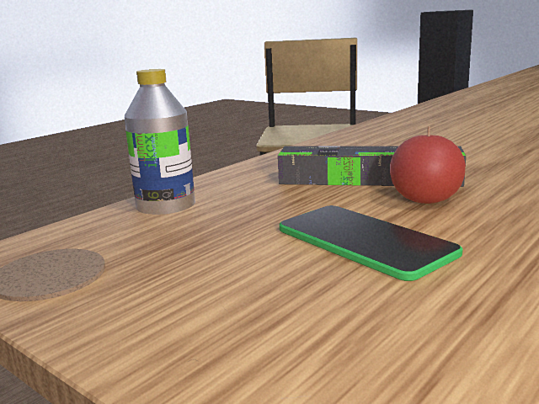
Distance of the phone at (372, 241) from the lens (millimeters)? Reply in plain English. From the viewpoint of this photo, the phone at (372, 241) is 487 millimeters away.
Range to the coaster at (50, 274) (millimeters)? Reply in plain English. From the lens, the coaster at (50, 274) is about 465 millimeters away.
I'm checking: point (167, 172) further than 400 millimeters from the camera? Yes.
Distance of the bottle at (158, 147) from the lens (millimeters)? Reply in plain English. The camera sees the bottle at (158, 147) at a depth of 583 millimeters.
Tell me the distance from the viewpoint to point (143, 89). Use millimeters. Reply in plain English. Point (143, 89) lies at roughly 584 millimeters from the camera.
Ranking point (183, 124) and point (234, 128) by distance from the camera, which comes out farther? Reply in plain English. Between point (183, 124) and point (234, 128), the greater distance from the camera belongs to point (234, 128).
